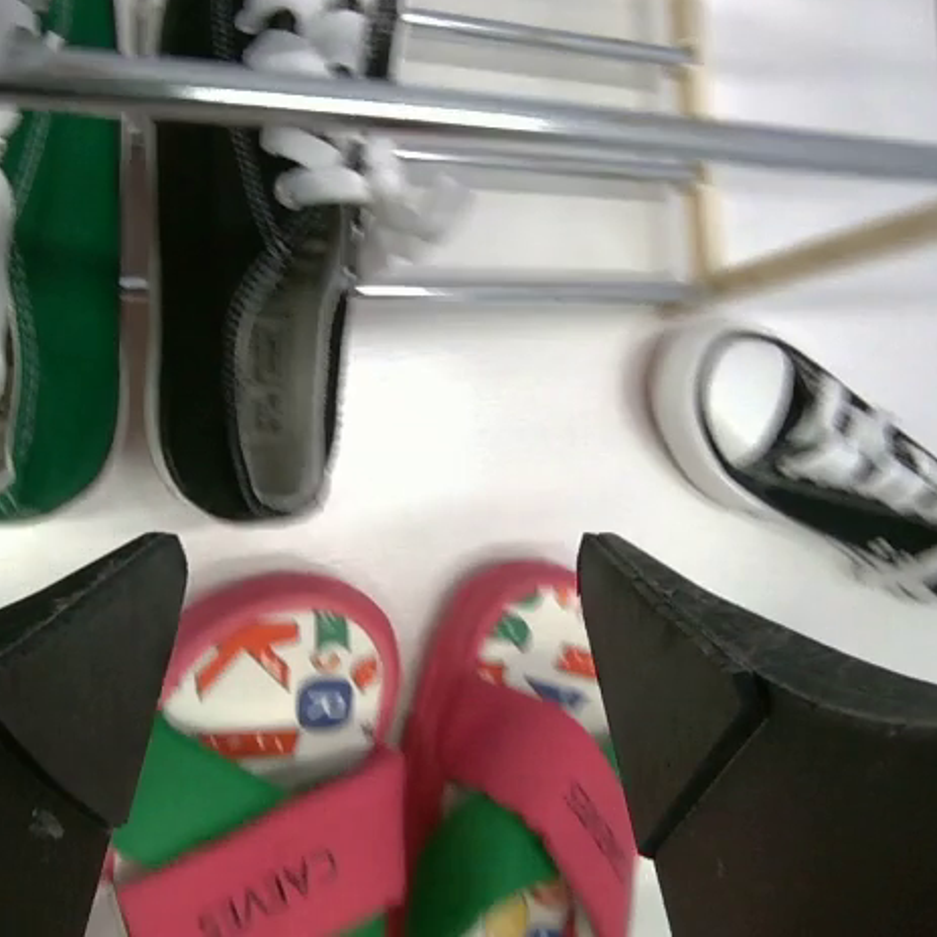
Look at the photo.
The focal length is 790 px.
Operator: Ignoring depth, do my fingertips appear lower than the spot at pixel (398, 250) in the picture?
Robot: Yes.
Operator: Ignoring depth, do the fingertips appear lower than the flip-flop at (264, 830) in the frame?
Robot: No.
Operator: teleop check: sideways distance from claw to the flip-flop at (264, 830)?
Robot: Left by 0.042 m.
